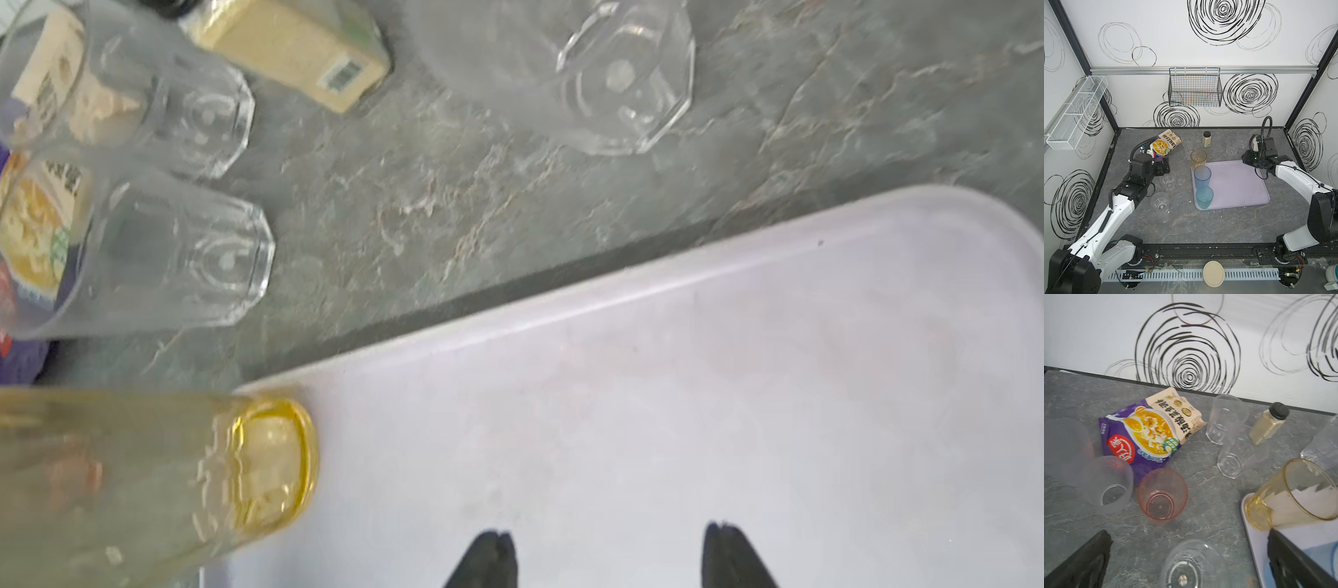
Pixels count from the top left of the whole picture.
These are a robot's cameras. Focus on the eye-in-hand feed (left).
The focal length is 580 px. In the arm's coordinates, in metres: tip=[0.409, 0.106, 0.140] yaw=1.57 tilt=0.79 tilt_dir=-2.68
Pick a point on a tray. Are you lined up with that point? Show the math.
Tray: at (871, 382)
Going straight down, the gripper lands at: (749, 450)
Error right in the image ≈ 0.043 m
Error up in the image ≈ 0.022 m
Image right, in the arm's axes = (cos(yaw), sin(yaw)) = (cos(1.57), sin(1.57)) = (0.001, 1.000)
Image up, in the arm's axes = (-sin(yaw), cos(yaw)) = (-1.000, 0.001)
Move = error right × image right + error up × image up = 0.043 × (0.001, 1.000) + 0.022 × (-1.000, 0.001) = (-0.022, 0.043) m
New position = tip + move = (0.409, 0.106) + (-0.022, 0.043) = (0.387, 0.149) m
Distance to move = √((-0.022)² + 0.043²) = 0.048 m
Lined up (within 0.02 m)? 0.048 ≥ 0.02, so no
